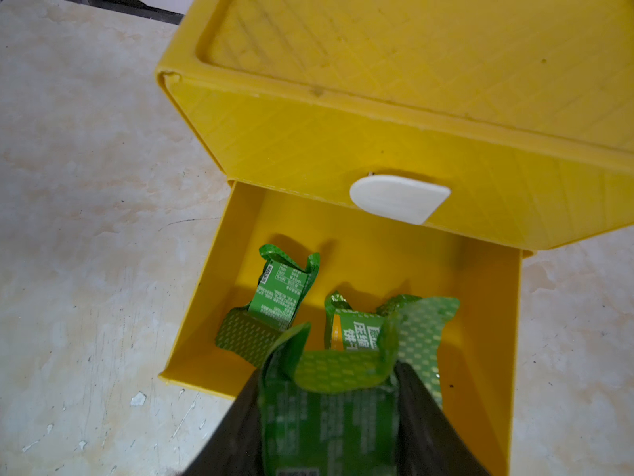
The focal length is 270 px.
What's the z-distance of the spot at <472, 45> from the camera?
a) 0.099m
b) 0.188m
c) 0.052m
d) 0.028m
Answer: a) 0.099m
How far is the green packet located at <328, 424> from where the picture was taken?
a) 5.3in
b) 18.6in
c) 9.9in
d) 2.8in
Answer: d) 2.8in
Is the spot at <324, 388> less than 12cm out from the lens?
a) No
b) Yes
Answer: b) Yes
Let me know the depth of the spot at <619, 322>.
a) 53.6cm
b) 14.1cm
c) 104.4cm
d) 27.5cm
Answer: d) 27.5cm
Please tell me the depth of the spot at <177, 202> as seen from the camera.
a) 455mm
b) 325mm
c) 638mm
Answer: b) 325mm
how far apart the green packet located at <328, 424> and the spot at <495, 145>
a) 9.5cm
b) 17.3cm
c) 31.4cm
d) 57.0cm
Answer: a) 9.5cm
